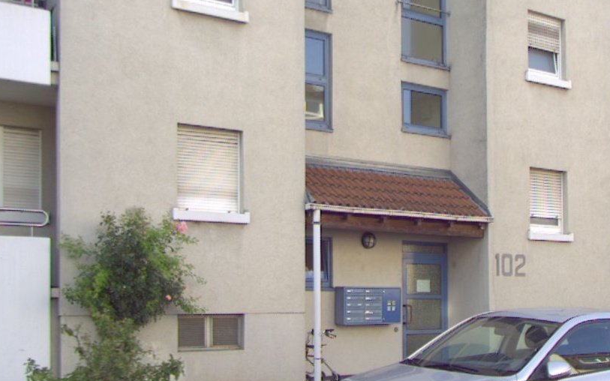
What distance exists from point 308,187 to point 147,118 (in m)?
2.67

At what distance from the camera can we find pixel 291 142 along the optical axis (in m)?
11.1

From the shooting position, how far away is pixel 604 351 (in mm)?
6035

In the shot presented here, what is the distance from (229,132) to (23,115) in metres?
2.82

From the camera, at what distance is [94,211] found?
377 inches

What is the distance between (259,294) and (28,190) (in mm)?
3502

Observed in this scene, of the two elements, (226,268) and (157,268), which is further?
(226,268)

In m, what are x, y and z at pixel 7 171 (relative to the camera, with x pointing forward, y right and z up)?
(10.37, -4.10, 0.24)

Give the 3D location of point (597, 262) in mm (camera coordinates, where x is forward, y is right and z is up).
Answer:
(14147, 5667, -1333)

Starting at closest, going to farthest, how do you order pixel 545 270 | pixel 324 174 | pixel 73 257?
pixel 73 257 < pixel 324 174 < pixel 545 270

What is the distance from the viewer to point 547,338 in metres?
5.69

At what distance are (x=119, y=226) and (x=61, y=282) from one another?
3.21 feet

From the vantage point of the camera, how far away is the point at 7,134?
34.3ft

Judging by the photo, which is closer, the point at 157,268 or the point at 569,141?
the point at 157,268

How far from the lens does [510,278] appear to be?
42.6ft

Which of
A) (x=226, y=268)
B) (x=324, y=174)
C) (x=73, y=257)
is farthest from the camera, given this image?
(x=324, y=174)

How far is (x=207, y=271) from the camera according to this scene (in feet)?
33.5

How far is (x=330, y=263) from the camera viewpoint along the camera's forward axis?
12373mm

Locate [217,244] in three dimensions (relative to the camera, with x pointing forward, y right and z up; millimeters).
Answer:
(10316, -1210, -731)

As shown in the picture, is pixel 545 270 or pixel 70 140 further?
pixel 545 270

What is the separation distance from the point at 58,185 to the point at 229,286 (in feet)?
8.54

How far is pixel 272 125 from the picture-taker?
11.0 m

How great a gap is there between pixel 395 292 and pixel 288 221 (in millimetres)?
2771
